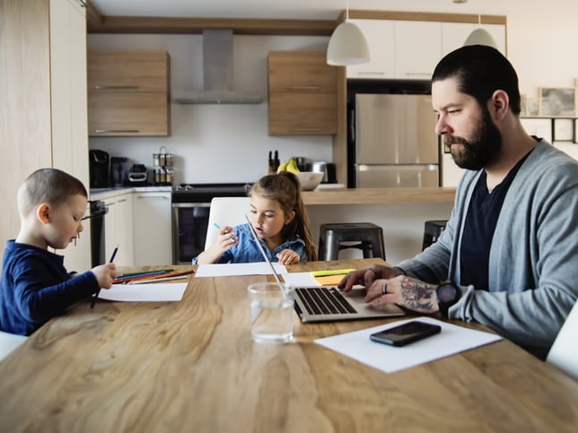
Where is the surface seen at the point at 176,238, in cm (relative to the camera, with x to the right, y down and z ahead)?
(-103, 20, 502)

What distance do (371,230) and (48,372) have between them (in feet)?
9.13

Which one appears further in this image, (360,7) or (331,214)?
(360,7)

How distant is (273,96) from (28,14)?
2.87 m

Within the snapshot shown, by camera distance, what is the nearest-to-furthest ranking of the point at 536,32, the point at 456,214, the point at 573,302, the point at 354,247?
the point at 573,302 → the point at 456,214 → the point at 354,247 → the point at 536,32

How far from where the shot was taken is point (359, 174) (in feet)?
17.2

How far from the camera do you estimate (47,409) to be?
25.6 inches

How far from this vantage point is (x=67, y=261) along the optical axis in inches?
118

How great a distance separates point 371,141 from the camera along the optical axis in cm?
520

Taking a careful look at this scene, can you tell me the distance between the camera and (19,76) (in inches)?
110

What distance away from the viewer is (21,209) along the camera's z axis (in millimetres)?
1397

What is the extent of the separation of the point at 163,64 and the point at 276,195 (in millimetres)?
3599

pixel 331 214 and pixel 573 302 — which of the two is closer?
pixel 573 302

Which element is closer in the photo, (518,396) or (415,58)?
(518,396)

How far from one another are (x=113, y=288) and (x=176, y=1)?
4.03m

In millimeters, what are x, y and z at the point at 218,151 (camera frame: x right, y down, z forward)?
(-737, -677, 5758)

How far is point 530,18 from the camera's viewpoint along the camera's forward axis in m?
5.56

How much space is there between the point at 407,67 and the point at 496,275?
4321 millimetres

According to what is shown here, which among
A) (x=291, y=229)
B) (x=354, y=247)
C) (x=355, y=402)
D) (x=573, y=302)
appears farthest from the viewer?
(x=354, y=247)

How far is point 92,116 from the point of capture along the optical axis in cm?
527

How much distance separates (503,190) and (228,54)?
176 inches

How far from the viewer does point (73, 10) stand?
3255 millimetres

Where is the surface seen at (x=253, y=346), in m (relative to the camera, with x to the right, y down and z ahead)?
(-0.06, 0.21, 0.89)
